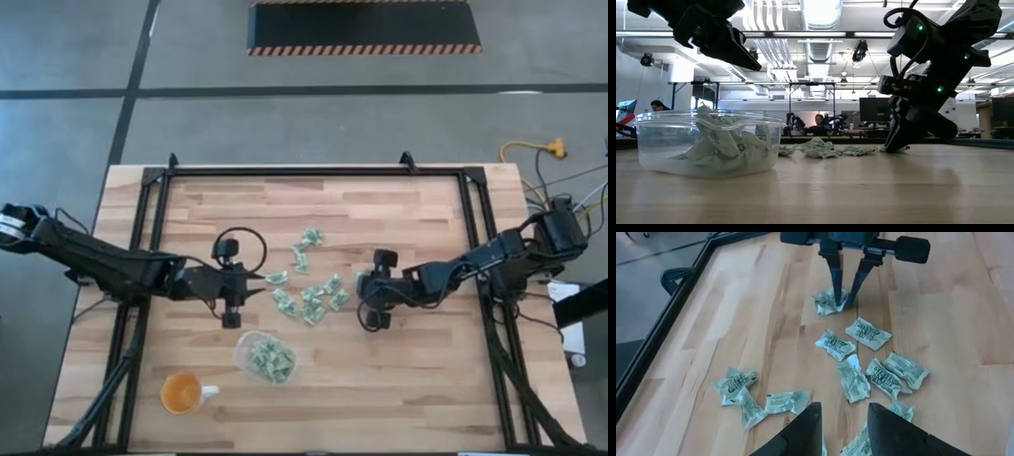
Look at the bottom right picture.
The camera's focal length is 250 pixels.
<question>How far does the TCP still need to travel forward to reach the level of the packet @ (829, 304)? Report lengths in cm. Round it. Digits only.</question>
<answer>29</answer>
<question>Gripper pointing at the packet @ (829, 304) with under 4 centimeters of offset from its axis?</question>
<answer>Yep.</answer>
